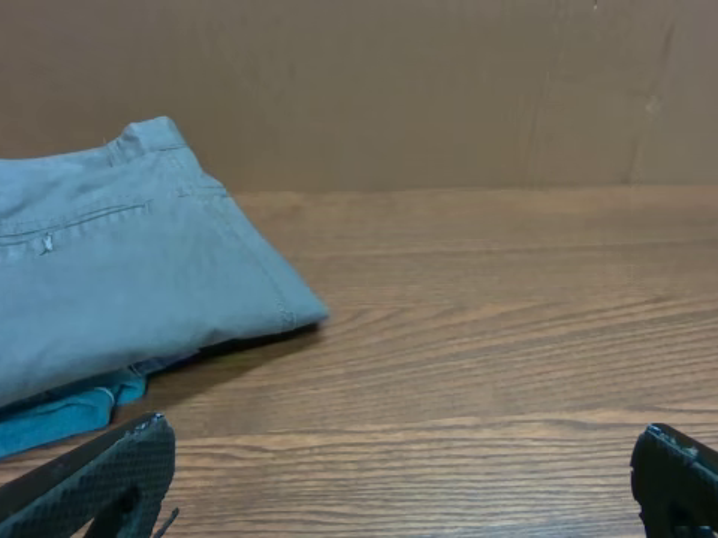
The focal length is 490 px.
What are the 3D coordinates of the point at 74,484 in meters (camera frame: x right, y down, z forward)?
(-0.040, 0.031, 0.072)

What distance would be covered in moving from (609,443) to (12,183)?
1.521 feet

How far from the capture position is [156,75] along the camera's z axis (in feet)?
1.762

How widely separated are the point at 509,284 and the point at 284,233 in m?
0.239

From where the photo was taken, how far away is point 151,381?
1.144ft

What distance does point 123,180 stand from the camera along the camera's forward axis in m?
0.405

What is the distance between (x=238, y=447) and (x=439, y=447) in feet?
0.394

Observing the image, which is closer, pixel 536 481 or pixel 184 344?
pixel 536 481

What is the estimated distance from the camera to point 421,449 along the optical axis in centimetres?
28.9

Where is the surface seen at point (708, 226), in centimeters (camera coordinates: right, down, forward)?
(39.6, -4.8, 51.2)

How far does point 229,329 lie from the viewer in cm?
32.3

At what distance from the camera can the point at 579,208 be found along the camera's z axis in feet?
1.831

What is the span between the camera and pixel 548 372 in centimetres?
33.5

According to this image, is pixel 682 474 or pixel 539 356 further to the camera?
pixel 539 356

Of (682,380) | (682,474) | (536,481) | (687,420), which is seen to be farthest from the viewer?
(682,380)

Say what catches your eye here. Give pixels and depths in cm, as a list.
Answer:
- brown cardboard wall (525, 90): 55.0 cm

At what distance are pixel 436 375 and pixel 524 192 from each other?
0.353 meters

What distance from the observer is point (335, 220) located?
1.800ft
